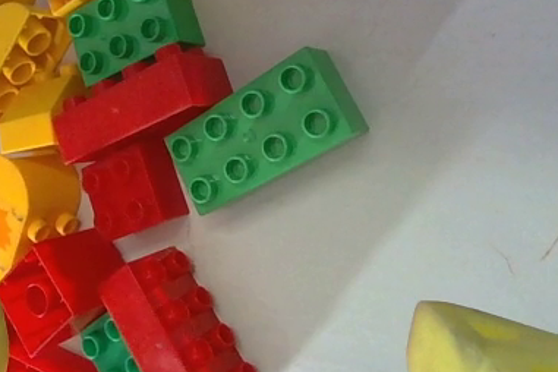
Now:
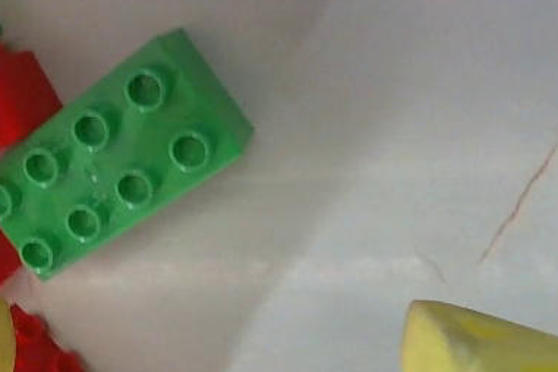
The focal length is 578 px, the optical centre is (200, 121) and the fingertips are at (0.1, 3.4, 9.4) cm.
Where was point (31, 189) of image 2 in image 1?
[206, 142]
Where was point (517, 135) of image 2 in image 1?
out of view
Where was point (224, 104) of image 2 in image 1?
[347, 100]
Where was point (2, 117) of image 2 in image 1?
[196, 89]
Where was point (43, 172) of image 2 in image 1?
[215, 131]
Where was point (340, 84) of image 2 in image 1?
[437, 99]
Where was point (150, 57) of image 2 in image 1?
[299, 58]
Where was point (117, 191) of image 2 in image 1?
[263, 148]
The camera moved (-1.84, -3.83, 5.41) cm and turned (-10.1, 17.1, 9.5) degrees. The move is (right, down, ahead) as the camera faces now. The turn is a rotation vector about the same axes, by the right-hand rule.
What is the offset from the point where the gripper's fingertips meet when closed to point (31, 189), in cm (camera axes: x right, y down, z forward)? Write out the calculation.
Same point in image 1: (206, 142)
Lens distortion: small
Without the rotation = (206, 142) rotated by (10.1, -17.1, -9.5) degrees = (23, 52)
Disparity in y = 52 - 189 = -137 px
Pixels from centre = 52 - 121 = -69 px
Depth = (focal length * move down - pixels from centre * move ahead) / disparity = (578 * (-3.83) - (-69) * 5.41) / (-137) = (-2213.74 - (-373.29)) / (-137) = -1840.45 / (-137) = 13.4 cm
Right of the camera = (x - centre x) * depth / focal length = (31 - 200) * 13.4 / 578 = -3.9 cm
Down from the camera = (y - centre y) * depth / focal length = (189 - 121) * 13.4 / 578 = 1.6 cm
From the fingertips = (right, down, depth) - fingertips = (-3.9, 1.6, 13.4) - (0.1, 3.4, 9.4) = (-4.0, -1.8, 4.0) cm
Between the fingers? no
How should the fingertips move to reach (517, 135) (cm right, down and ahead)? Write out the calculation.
Same point in image 1: out of view, so can't triangulate
Depth ≈ 12.8 cm
Right of the camera = (x - centre x) * depth / focal length = (517 - 200) * 12.8 / 578 = 7.0 cm
Down from the camera = (y - centre y) * depth / focal length = (135 - 121) * 12.8 / 578 = 0.3 cm
From the fingertips = (right, down, depth) - fingertips = (7.0, 0.3, 12.8) - (0.1, 3.4, 9.4) = (6.9, -3.1, 3.4) cm
Between the fingers? no
